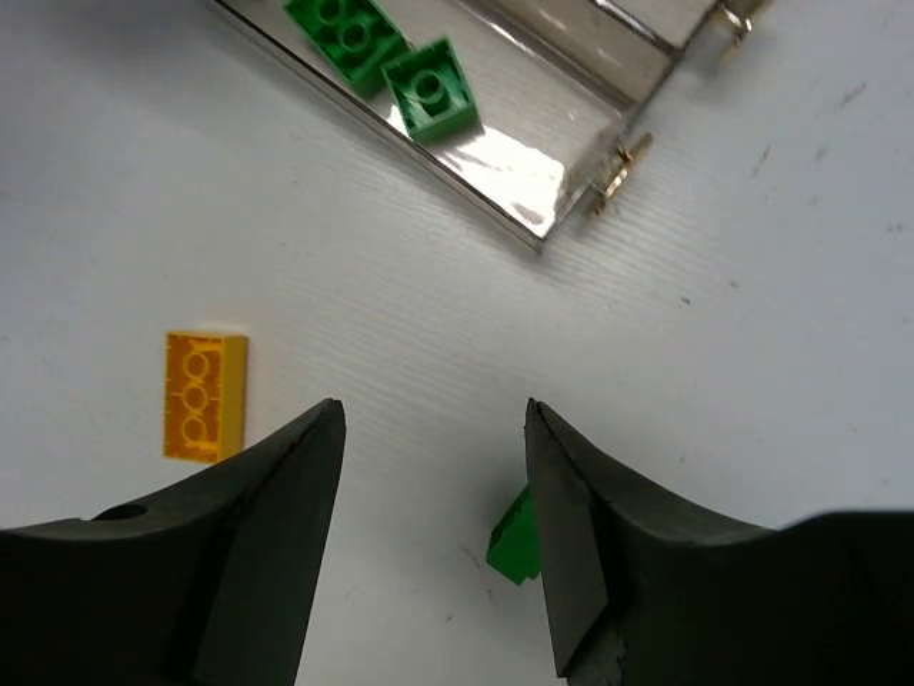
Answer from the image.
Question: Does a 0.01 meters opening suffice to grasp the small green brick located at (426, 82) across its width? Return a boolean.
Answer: False

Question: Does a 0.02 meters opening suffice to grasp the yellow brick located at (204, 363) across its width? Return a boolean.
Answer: False

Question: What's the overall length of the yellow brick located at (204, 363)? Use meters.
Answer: 0.06 meters

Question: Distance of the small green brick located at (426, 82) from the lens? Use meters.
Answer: 0.24 meters

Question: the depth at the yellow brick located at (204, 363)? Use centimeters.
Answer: 28 centimeters

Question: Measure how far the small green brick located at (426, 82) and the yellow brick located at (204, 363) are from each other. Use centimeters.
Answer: 17 centimeters

